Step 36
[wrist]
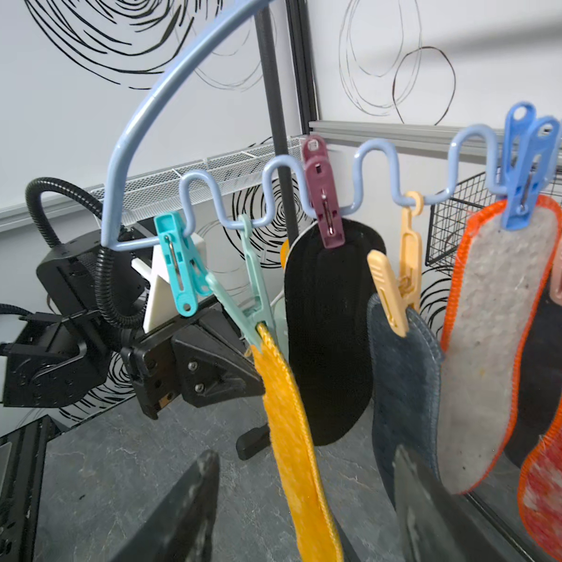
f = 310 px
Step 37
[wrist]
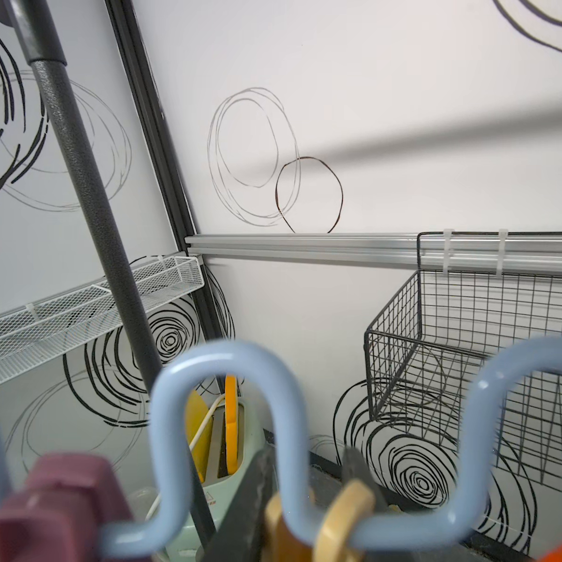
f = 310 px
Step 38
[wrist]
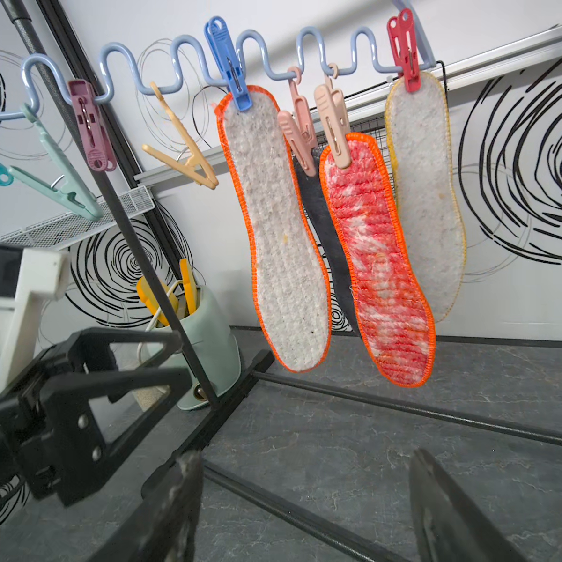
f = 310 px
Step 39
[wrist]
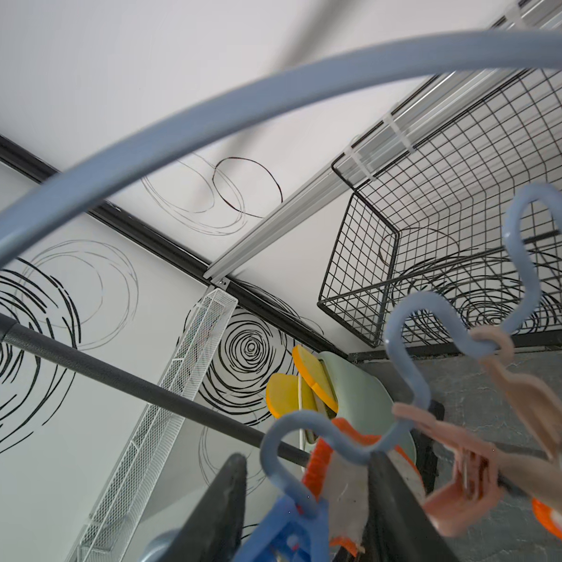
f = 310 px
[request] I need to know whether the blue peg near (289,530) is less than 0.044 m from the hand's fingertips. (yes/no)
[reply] yes
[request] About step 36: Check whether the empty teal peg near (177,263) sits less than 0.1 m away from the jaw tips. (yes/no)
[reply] no
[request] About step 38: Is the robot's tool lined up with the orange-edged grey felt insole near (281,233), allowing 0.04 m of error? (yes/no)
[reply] yes
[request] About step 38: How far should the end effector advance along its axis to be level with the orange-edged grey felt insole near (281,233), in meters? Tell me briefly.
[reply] 0.202 m or so.
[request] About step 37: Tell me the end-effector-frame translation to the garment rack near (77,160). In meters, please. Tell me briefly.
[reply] That's 0.144 m to the left, 0.063 m up and 0.140 m forward.
